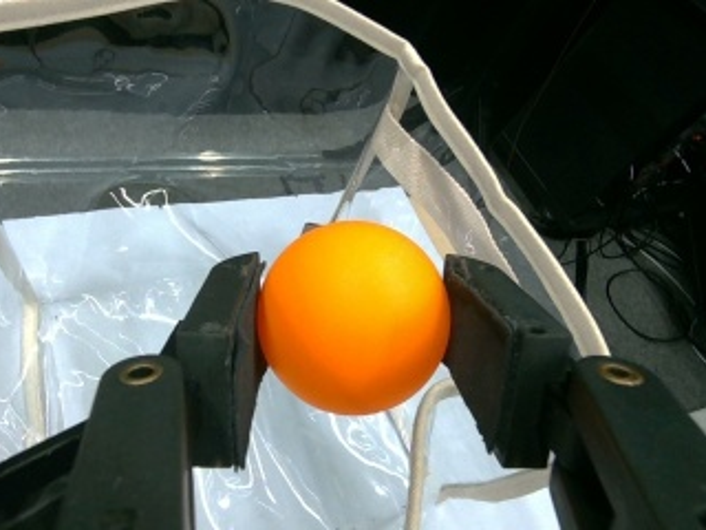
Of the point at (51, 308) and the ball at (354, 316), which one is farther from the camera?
The point at (51, 308).

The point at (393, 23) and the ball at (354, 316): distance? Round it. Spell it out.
One hundred thirty centimetres.

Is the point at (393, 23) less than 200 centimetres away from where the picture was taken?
Yes.

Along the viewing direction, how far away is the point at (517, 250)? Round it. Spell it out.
Twenty-one centimetres.

